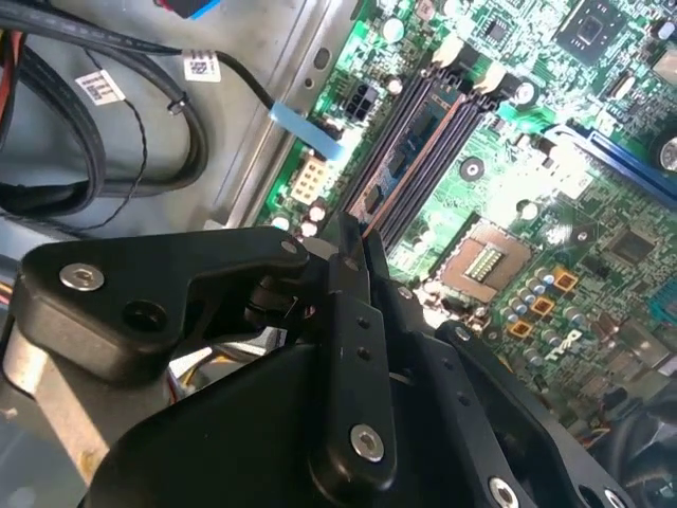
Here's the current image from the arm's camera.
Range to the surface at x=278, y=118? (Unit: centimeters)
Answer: 17.2 centimetres
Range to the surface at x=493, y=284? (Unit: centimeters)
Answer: 23.1 centimetres
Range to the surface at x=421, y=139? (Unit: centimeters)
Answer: 18.7 centimetres
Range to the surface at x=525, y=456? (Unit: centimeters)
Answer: 8.9 centimetres
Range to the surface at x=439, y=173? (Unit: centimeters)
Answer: 19.5 centimetres
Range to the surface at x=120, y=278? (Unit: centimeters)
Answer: 7.3 centimetres
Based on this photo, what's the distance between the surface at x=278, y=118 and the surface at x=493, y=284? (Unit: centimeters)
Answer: 14.5 centimetres
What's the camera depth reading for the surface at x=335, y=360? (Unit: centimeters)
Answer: 7.7 centimetres
